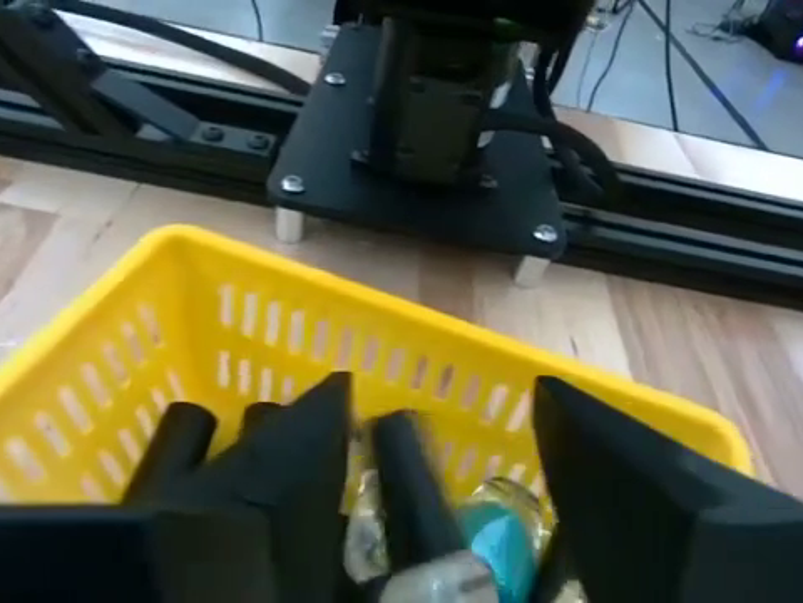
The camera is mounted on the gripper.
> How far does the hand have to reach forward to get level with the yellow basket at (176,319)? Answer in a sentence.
It's 41 millimetres.
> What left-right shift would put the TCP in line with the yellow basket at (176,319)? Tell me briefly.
70 millimetres to the left, more or less.
